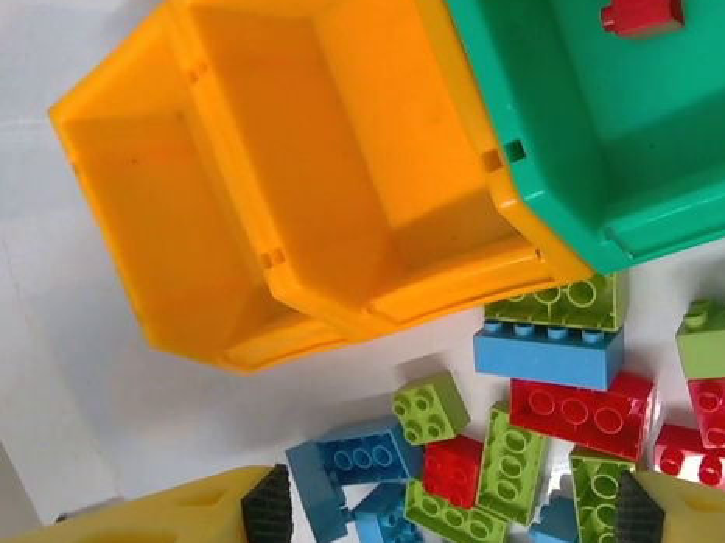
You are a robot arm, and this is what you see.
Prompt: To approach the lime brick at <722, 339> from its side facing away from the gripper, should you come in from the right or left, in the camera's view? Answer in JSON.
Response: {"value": "right"}

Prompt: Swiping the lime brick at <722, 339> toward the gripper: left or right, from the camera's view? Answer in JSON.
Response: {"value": "left"}

